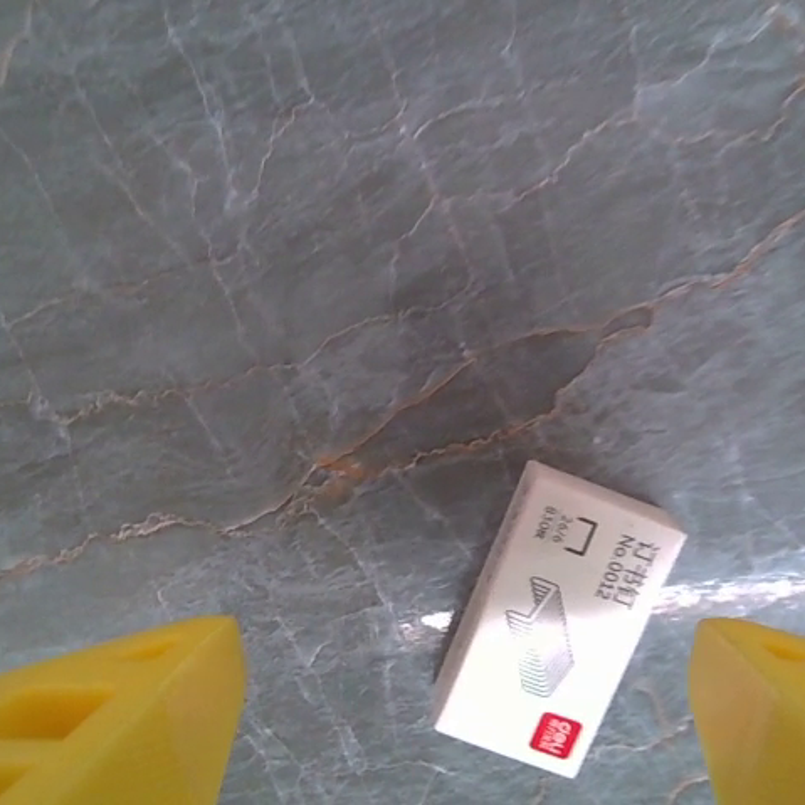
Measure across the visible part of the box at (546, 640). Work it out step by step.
Physical size ~ 5.5 cm
Endpoints: (499, 751), (610, 492)
Apparent size = sqrt((610 - 499)**2 + (751 - 492)**2) = 282 px
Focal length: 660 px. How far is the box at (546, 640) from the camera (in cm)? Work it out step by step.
Distance from the camera = focal length * physical size / apparent size = 660 * 5.5 / 282 = 12.9 cm
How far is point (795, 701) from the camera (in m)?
0.068
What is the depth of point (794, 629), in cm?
14.0
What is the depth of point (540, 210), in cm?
12.8
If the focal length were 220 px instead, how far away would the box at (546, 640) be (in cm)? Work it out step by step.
Distance from the camera = focal length * physical size / apparent size = 220 * 5.5 / 282 = 4.3 cm
